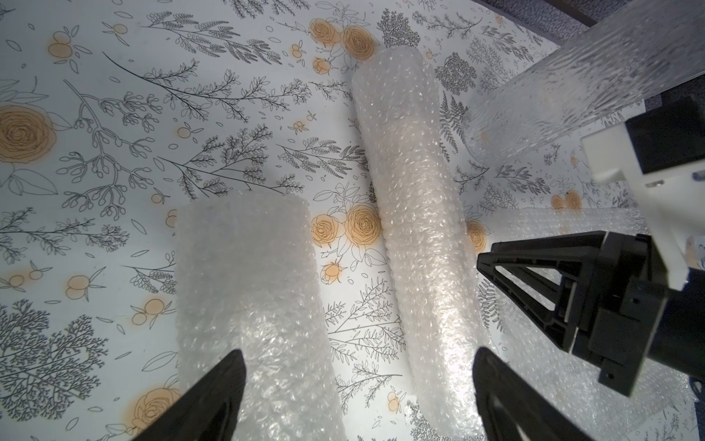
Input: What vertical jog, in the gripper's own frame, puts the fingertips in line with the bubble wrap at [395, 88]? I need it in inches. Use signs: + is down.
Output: -3.4
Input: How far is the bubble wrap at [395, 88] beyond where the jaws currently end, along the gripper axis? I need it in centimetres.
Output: 17.6
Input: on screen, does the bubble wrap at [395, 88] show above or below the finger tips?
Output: above
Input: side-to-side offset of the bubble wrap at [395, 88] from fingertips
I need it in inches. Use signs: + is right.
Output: 1.4
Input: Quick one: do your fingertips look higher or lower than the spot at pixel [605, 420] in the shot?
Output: higher
